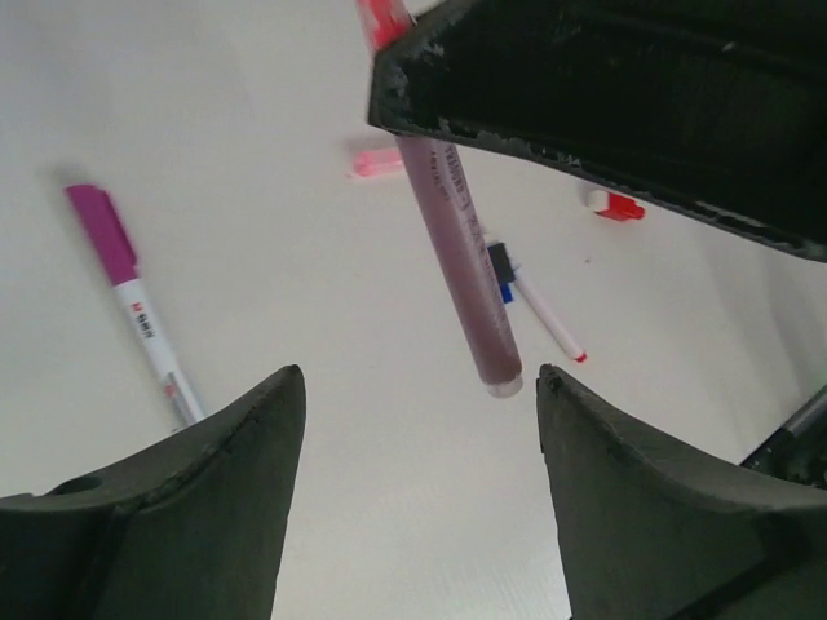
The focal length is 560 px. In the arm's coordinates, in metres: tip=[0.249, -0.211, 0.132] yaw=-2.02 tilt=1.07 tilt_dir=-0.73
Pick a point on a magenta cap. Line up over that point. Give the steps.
Magenta cap: pixel (91, 200)
Where the gripper would land: (299, 379)
Gap right in the picture ≈ -0.088 m
Gap up in the picture ≈ 0.071 m
Picture right, in the arm's axes = (cos(yaw), sin(yaw)) = (cos(-2.02), sin(-2.02)) = (-0.434, -0.901)
Picture up, in the arm's axes = (-sin(yaw), cos(yaw)) = (0.901, -0.434)
Move = gap right · picture right + gap up · picture up = -0.088 · (-0.434, -0.901) + 0.071 · (0.901, -0.434) = (0.102, 0.048) m
Target = tip + move = (0.249, -0.211) + (0.102, 0.048) = (0.351, -0.163) m
Distance to move = √(0.102² + 0.048²) = 0.113 m
Lined up before the move (within 0.02 m)? 0.113 ≥ 0.02, so no
